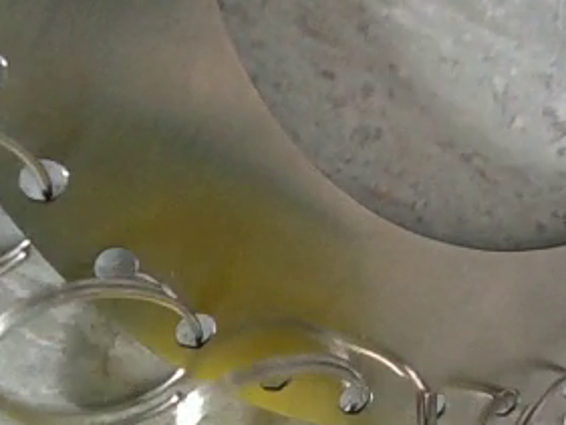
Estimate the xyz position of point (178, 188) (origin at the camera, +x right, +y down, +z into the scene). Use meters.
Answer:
(-0.011, -0.003, 0.086)

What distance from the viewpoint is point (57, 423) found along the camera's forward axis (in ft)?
0.312

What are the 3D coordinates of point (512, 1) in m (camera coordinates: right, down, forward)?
(0.027, -0.025, 0.091)

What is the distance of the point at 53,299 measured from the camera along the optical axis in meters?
0.090

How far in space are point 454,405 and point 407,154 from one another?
0.036 m

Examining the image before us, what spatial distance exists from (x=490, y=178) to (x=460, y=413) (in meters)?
0.033

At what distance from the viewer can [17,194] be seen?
0.082 metres

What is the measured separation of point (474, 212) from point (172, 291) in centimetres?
3.9

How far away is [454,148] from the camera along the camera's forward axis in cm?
9.5

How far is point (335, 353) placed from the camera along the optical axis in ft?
0.320

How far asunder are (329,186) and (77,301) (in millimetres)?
30

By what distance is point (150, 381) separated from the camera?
0.096m

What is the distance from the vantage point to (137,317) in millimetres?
90

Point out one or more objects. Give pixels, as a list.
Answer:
- flat silver perforated metal keyring (73, 35)

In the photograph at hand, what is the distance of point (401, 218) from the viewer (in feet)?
0.318
